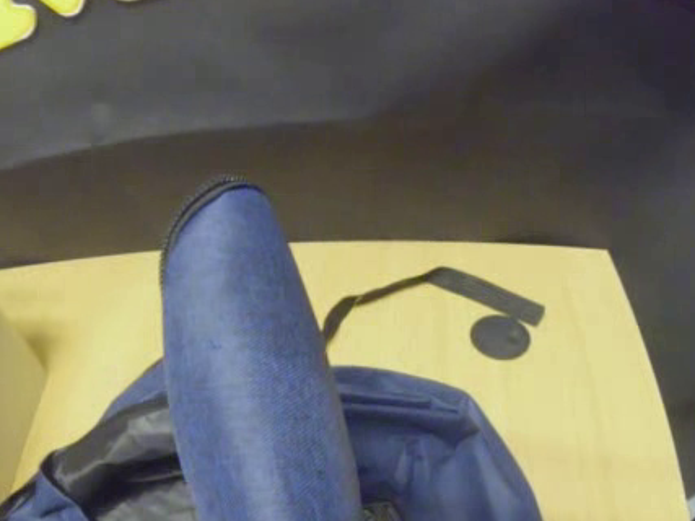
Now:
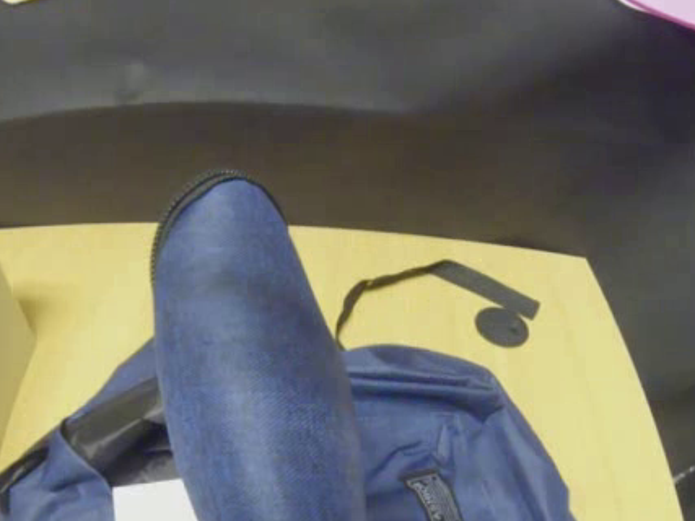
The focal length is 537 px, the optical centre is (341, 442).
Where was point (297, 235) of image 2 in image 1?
[292, 246]
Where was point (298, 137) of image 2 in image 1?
[268, 155]
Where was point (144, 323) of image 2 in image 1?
[146, 343]
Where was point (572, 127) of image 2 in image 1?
[552, 109]
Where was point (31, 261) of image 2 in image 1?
[48, 294]
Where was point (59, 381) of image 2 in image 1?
[65, 412]
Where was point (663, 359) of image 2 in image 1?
[694, 360]
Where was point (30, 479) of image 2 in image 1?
[24, 508]
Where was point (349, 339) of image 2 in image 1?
[333, 356]
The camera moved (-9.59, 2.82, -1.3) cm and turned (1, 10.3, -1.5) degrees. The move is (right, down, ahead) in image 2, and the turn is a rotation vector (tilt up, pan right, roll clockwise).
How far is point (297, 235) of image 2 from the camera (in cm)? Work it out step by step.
In image 1: (292, 246)
Lens distortion: too large to triangulate
Depth: about 55.7 cm
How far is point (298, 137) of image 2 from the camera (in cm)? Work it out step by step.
In image 1: (268, 155)
Lens distortion: too large to triangulate
Depth: about 43.3 cm
